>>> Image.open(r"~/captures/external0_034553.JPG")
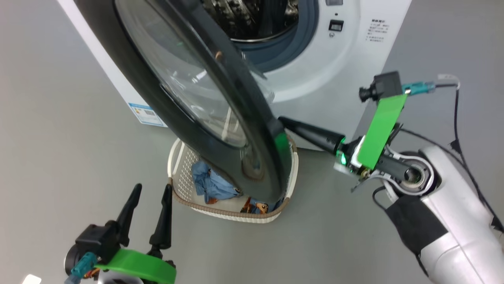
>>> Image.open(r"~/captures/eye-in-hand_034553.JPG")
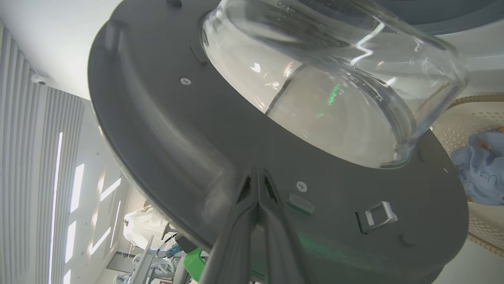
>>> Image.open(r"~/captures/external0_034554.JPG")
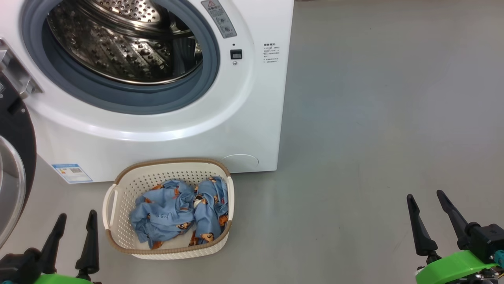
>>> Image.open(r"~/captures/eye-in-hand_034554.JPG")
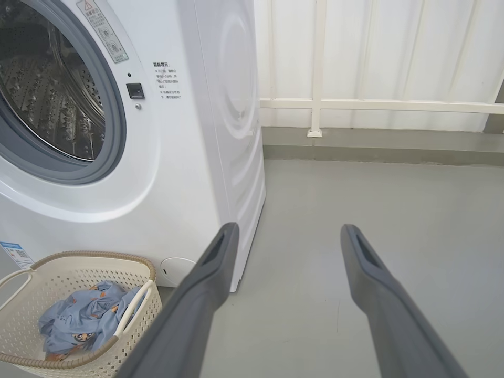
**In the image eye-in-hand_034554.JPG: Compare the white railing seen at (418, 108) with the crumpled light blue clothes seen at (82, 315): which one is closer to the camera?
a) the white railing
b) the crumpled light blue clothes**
b) the crumpled light blue clothes

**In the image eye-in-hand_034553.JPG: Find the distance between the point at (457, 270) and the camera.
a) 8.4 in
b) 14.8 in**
b) 14.8 in

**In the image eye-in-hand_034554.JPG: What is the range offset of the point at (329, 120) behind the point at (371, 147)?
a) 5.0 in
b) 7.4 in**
b) 7.4 in

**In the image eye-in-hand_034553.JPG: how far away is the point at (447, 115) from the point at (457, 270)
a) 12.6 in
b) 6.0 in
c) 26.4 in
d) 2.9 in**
a) 12.6 in

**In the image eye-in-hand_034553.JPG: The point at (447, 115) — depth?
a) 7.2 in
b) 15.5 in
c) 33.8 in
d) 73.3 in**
b) 15.5 in

